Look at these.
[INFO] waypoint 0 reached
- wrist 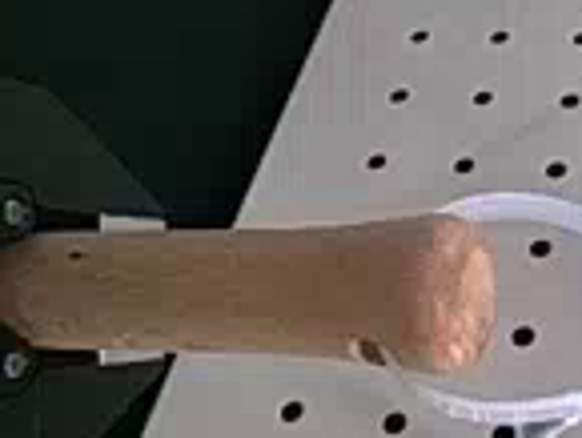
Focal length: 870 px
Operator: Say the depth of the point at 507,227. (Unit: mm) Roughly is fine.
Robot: ~247 mm
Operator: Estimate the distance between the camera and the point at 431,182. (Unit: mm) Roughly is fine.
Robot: ~267 mm
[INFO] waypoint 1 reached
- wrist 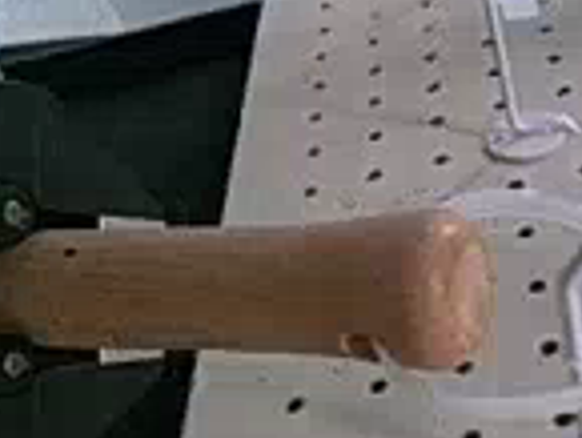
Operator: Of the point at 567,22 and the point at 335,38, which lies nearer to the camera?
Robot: the point at 567,22
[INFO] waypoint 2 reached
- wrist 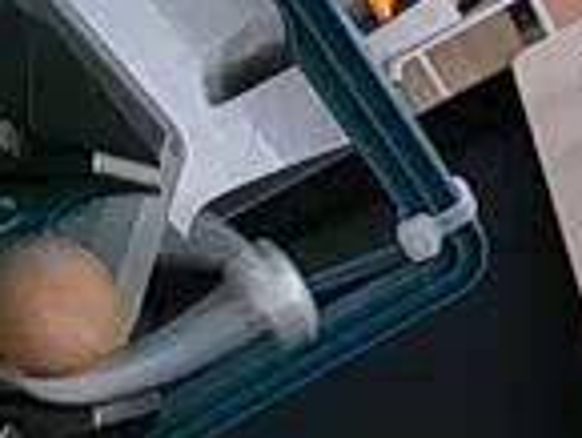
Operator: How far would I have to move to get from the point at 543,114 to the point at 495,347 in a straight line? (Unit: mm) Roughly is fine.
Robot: ~134 mm
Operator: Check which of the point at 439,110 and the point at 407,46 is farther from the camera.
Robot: the point at 407,46
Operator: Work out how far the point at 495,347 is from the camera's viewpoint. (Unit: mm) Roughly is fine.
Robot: ~339 mm
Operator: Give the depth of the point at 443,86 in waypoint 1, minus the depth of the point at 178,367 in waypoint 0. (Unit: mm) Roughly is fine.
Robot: 155 mm
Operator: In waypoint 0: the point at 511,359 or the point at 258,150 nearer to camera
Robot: the point at 511,359
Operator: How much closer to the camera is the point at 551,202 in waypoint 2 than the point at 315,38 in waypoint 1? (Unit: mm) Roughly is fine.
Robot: 109 mm
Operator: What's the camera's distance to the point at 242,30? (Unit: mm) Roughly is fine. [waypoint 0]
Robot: ~375 mm
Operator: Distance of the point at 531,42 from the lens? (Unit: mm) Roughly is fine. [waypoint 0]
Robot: ~291 mm
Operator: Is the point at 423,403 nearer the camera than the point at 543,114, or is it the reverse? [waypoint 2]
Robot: the point at 423,403
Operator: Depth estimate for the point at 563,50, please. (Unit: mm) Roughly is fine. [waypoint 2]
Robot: ~448 mm
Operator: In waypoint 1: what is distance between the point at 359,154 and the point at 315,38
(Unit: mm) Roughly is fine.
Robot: ~121 mm
